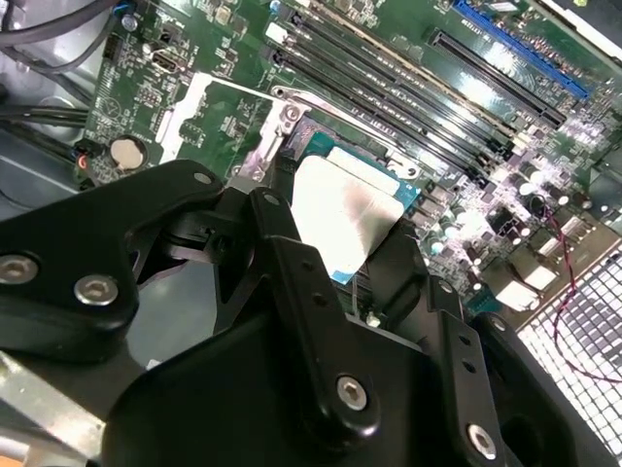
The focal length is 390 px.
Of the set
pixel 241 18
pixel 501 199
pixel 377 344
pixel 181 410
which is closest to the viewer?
pixel 181 410

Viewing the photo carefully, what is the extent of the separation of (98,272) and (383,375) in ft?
0.185

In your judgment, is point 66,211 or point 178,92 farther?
point 178,92

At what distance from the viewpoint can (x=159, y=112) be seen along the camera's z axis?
23.1cm

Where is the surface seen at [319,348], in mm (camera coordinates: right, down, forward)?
(2, 20, 66)

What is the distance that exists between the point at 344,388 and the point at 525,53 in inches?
8.43

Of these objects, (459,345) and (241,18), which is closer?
(459,345)

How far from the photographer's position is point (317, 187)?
139 mm

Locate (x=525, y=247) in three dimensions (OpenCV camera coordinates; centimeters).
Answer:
(14.6, 1.1, 26.0)

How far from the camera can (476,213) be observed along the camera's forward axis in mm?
255

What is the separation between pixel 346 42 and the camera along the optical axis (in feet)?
0.671

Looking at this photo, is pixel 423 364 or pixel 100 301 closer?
pixel 100 301

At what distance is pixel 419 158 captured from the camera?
23.7cm

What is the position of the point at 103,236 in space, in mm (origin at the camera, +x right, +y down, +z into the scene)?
(-38, 1, 71)

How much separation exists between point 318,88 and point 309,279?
165mm

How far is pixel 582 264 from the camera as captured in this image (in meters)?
0.235

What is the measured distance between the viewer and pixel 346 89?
21.7cm

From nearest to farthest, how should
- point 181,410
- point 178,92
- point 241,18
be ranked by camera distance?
point 181,410
point 241,18
point 178,92

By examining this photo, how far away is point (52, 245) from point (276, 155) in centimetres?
8.8

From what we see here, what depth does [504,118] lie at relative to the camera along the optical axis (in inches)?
8.75

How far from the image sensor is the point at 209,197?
101mm

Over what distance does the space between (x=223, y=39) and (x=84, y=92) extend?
0.102 m

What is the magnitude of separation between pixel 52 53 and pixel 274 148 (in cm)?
14.7
